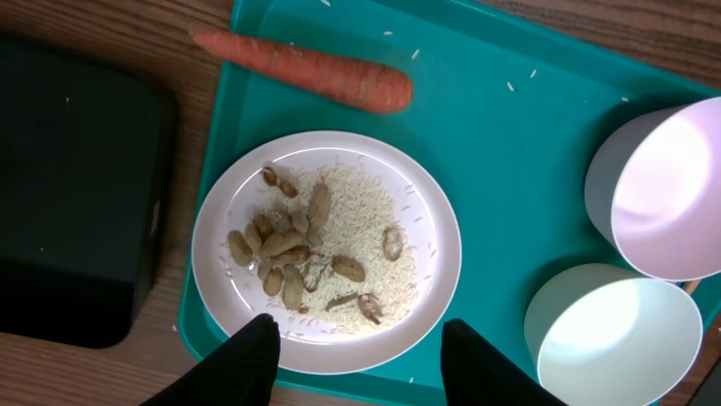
How much reach is still needed along the approach axis to get level with the white bowl near x=655, y=170?
A. 17.9 centimeters
B. 8.8 centimeters
-> A.
How far does the hand need to go straight ahead to be even with the plate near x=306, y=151?
A. 30.4 centimeters
B. 16.2 centimeters
C. 8.7 centimeters
D. 57.1 centimeters
-> B.
Measure how far the orange carrot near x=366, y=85 is from the gripper's fingertips.
A. 6.7 centimeters
B. 15.6 centimeters
C. 23.8 centimeters
D. 10.2 centimeters
-> B.
quick check: the plate left or right of the tool tip
A. left
B. right
-> A.
Determine whether the white bowl near x=655, y=170 is positioned to the right of the gripper in the frame.
A. Yes
B. No
-> A.
